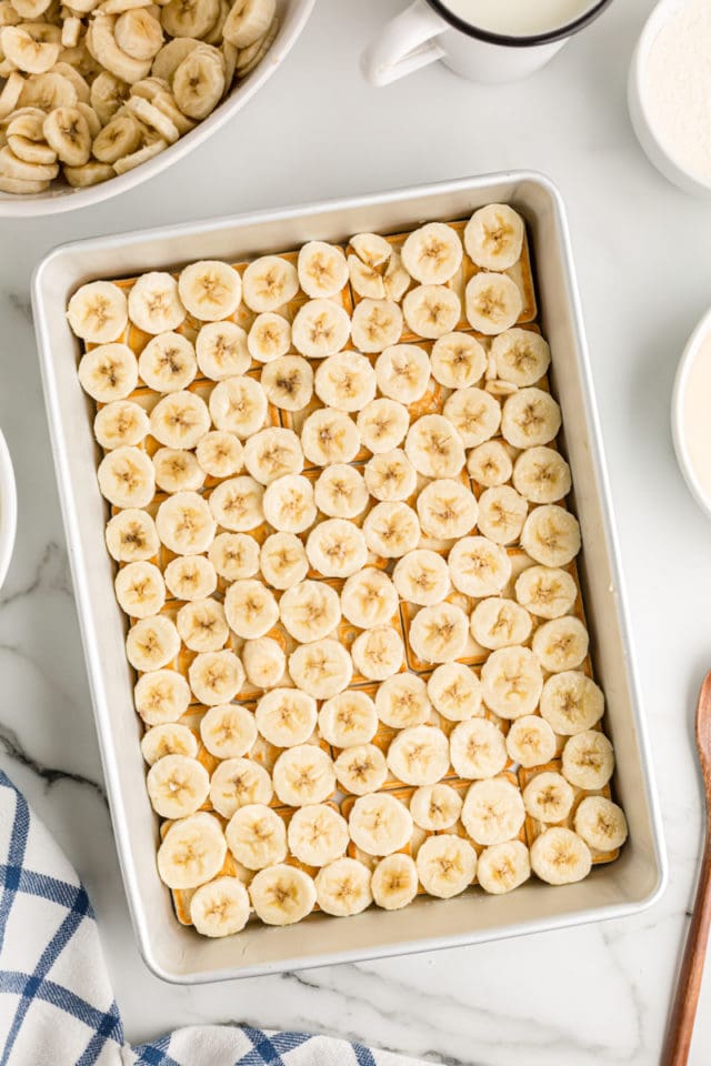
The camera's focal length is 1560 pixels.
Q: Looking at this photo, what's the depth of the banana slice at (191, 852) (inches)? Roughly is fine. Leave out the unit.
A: 29
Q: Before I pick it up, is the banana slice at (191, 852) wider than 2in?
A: No.
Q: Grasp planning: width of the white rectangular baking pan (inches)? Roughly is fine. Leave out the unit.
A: 10
